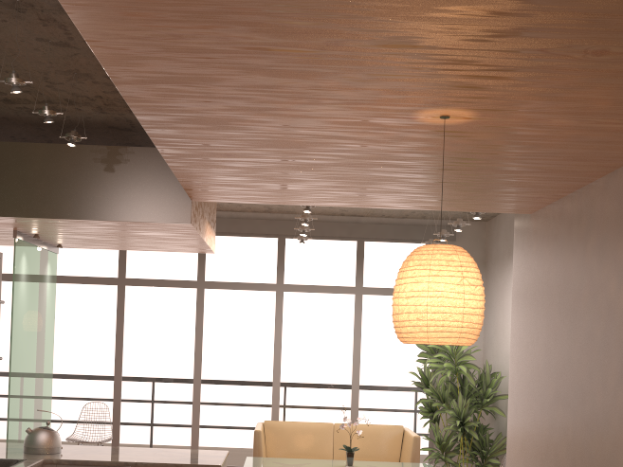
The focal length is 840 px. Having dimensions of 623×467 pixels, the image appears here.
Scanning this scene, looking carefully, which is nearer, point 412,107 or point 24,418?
point 412,107

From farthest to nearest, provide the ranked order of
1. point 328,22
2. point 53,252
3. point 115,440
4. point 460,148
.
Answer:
point 115,440 → point 53,252 → point 460,148 → point 328,22

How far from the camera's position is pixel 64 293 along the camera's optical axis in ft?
35.0

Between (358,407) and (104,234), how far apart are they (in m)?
4.69

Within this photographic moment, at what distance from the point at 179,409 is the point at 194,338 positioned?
3.07ft

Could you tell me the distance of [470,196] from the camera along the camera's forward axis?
5847 mm

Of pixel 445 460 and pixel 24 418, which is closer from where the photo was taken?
pixel 24 418

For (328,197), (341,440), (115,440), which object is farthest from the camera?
(115,440)

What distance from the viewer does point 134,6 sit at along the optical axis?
274 cm

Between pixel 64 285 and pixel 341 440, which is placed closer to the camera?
pixel 341 440

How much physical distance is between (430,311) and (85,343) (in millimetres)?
7884

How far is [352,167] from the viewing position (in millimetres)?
5027

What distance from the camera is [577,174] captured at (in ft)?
16.5

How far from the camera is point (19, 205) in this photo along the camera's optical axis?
639cm

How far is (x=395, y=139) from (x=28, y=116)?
3411 millimetres

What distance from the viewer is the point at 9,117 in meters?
6.56

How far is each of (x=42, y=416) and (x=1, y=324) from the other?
3044 mm

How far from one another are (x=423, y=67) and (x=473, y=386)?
629cm

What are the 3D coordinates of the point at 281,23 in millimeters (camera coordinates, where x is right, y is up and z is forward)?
(-100, 683, 2846)

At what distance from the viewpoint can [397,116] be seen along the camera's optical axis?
3.90m

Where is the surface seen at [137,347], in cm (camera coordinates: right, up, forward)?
(-223, -146, 1062)

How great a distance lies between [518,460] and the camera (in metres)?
6.36

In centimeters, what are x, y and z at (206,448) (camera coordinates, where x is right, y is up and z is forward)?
(-135, -276, 1048)
